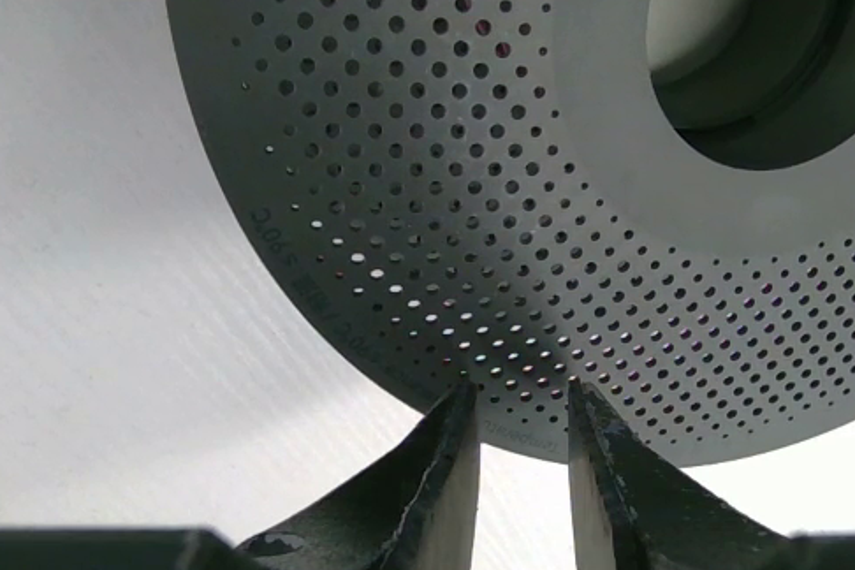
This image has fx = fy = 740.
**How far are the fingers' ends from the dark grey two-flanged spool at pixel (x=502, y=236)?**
~3.7cm.

